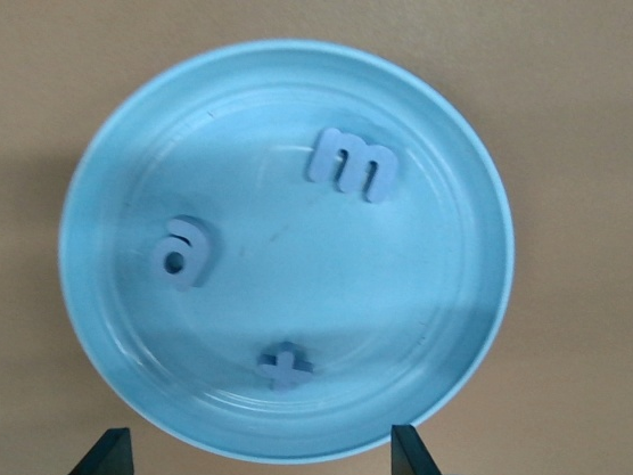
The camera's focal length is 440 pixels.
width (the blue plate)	19 centimeters
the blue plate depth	21 centimeters
